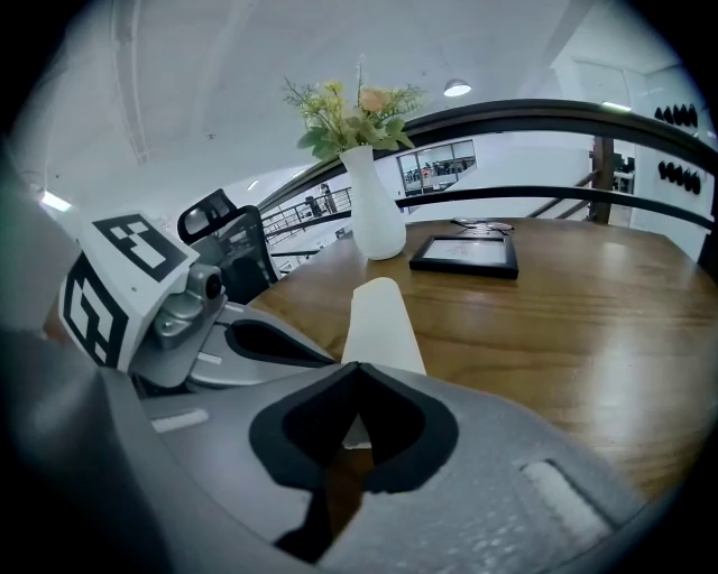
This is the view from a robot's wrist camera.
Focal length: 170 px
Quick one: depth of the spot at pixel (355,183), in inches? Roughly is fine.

11 in

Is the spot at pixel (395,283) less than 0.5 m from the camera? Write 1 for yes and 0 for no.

1

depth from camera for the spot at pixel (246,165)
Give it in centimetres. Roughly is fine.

316 cm

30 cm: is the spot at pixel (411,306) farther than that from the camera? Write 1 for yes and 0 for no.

0

